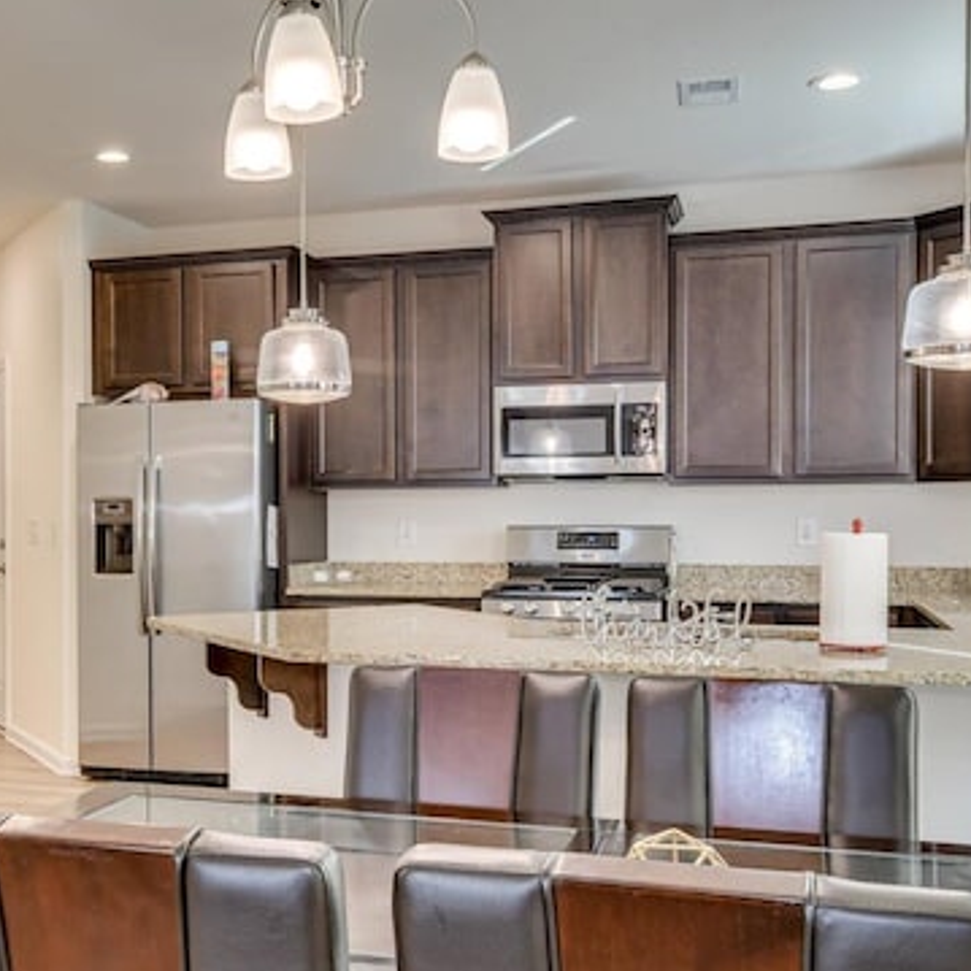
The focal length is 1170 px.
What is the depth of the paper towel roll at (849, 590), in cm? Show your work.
Endpoints: (856, 530), (854, 651)
True span: about 26.7 cm
Span in the image = sqrt((856 - 854)^2 + (651 - 530)^2) = 121 px
Depth = focal length * true span / span in the image = 1170 * 26.7 / 121 = 258.2 cm
